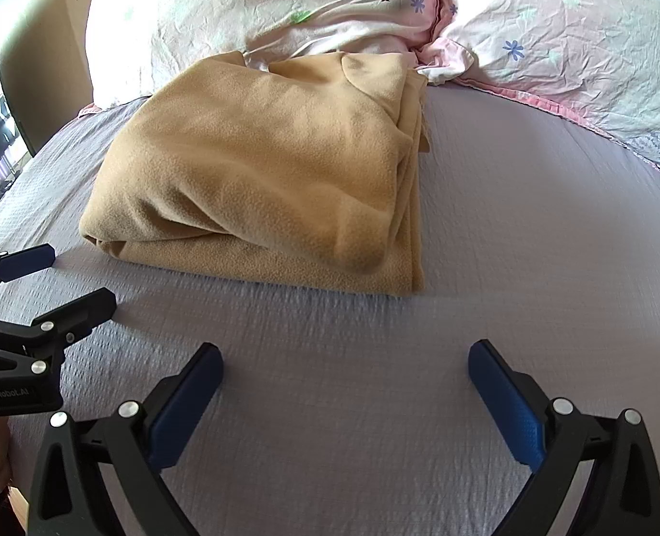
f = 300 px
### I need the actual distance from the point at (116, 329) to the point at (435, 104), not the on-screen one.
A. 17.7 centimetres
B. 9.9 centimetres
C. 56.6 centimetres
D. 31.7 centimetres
D.

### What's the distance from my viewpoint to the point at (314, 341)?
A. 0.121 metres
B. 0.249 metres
A.

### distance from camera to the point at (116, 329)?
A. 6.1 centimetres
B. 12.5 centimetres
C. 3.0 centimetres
B.

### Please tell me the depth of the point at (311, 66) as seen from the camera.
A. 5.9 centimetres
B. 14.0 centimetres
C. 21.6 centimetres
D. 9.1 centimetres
C.

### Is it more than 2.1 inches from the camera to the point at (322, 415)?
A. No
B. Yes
B.

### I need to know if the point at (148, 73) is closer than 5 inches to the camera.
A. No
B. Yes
A.

